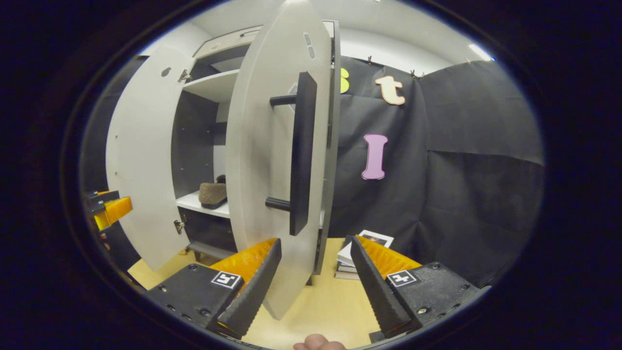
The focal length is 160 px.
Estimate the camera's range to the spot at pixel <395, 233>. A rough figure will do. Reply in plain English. It's roughly 93 cm from the lens.
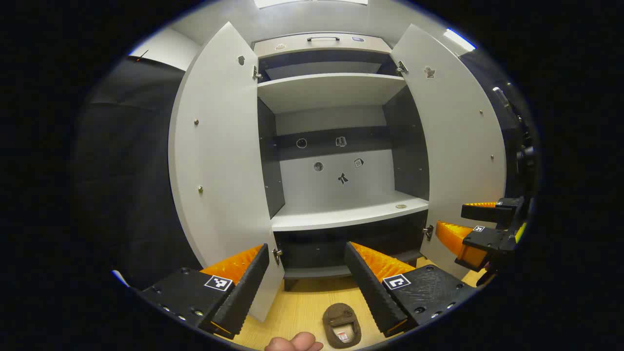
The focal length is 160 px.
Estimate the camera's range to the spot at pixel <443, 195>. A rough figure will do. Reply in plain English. It's roughly 27 cm from the lens.
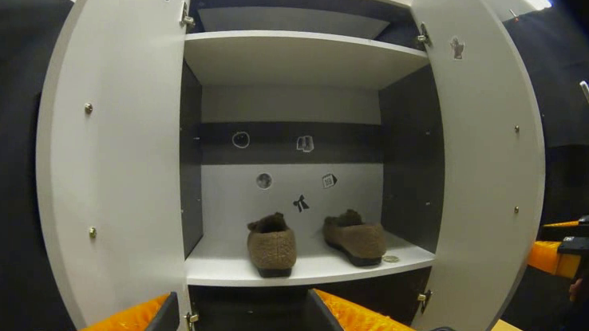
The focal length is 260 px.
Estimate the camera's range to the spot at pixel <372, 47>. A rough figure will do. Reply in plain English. It's roughly 41 cm from the lens.
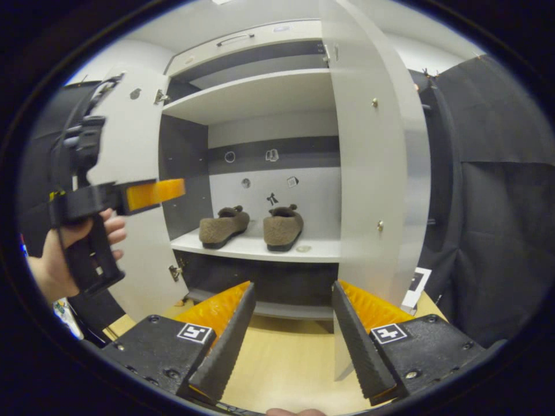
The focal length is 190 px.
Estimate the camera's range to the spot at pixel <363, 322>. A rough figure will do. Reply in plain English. It's roughly 7 cm from the lens.
